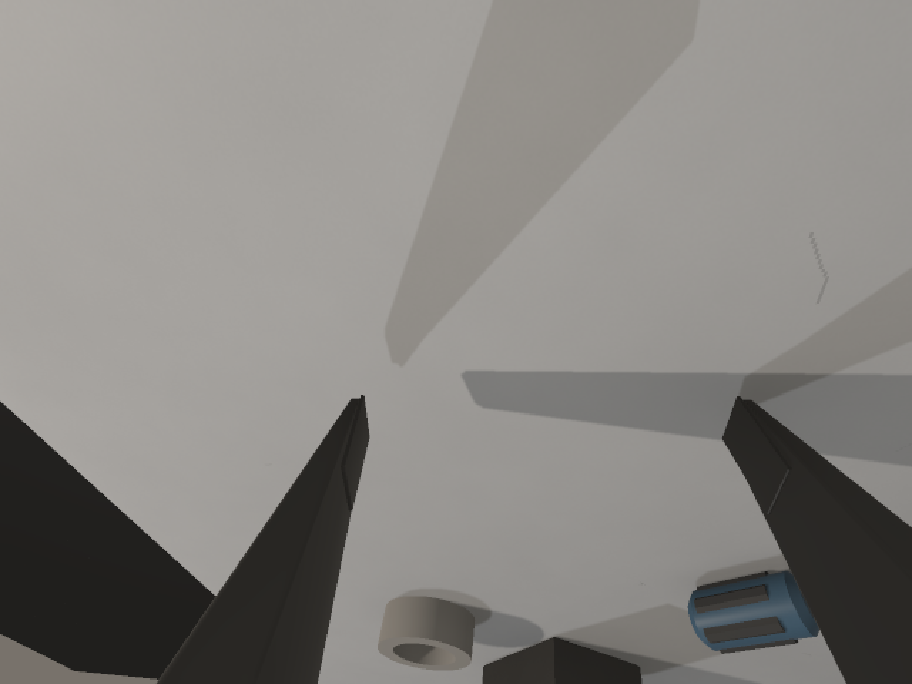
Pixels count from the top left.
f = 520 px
(1) How far should the end effector advance along its axis to be level with the roll of tape seen at (429, 629)? Answer in a sentence.
Solution: The fingertips would draw level with the roll of tape seen at (429, 629) after a forward move of 28 millimeters.
(2) Estimate the distance from the fingertips to point (170, 406). Answer in a sentence.
Solution: Measured from the fingertips, point (170, 406) is 126 millimeters away.
(3) depth of the screwdriver seen at (751, 613)
Answer in a sentence.
Solution: The distance from the camera to the screwdriver seen at (751, 613) is 191 millimeters.
